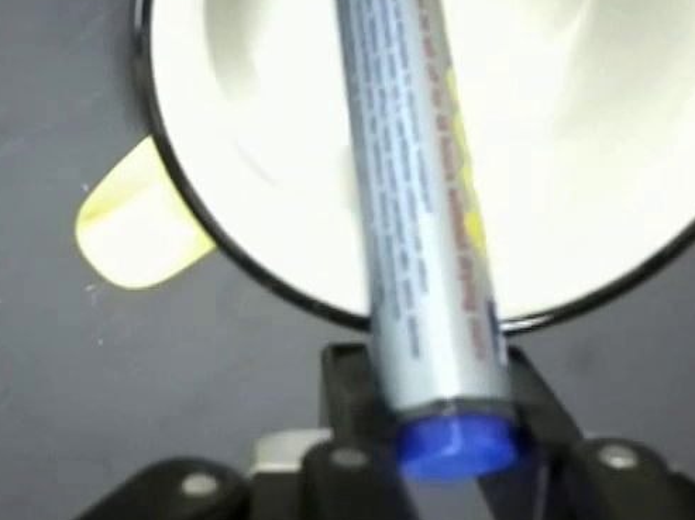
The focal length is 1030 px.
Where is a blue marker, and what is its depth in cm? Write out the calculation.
Position in the image: (436, 329)
Endpoints: (352, 140), (460, 120)
Size in pixels = √((460 - 352)² + (140 - 120)²) = 110 px
Real size ≈ 1.7 cm
Depth = focal length × real size / size in pixels = 1030 × 1.7 / 110 = 15.9 cm
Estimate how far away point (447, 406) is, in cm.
14.5
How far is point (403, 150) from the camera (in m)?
0.160
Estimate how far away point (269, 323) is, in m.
0.268
